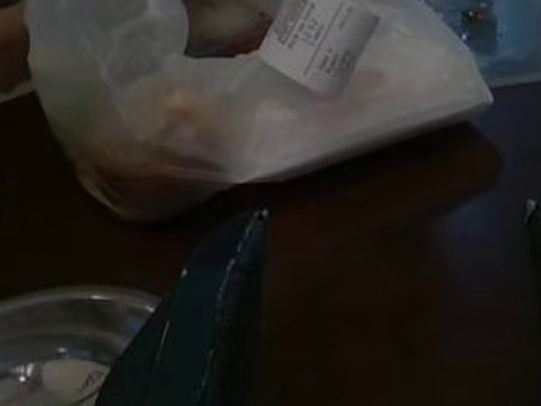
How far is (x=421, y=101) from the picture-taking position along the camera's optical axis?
0.40m

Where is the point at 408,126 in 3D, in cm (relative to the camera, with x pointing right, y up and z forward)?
(8.3, 4.6, 40.2)

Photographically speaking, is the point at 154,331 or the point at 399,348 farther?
the point at 399,348

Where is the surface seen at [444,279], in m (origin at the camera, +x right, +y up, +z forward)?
(0.088, -0.039, 0.342)

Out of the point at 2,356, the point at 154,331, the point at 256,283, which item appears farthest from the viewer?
the point at 2,356

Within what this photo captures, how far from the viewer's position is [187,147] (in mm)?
382

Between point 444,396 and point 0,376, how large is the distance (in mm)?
178

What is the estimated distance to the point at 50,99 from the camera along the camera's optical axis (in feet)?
1.37

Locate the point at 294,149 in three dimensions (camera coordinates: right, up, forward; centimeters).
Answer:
(1.5, 3.1, 39.4)

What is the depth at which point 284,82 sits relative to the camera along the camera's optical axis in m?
0.39

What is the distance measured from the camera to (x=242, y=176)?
393mm

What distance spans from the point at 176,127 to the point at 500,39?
26.5cm

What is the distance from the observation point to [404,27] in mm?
411

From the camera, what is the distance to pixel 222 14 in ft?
1.53

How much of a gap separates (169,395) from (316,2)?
323 mm

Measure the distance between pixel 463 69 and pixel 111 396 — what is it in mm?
372

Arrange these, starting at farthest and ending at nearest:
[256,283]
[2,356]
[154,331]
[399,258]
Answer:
1. [399,258]
2. [2,356]
3. [256,283]
4. [154,331]

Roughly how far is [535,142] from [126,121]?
0.24 m

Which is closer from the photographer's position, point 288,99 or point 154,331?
point 154,331

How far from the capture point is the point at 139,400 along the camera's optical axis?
7.3 centimetres

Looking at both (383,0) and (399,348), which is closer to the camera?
(399,348)

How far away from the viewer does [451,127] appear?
43.3 cm

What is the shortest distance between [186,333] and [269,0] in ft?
1.27
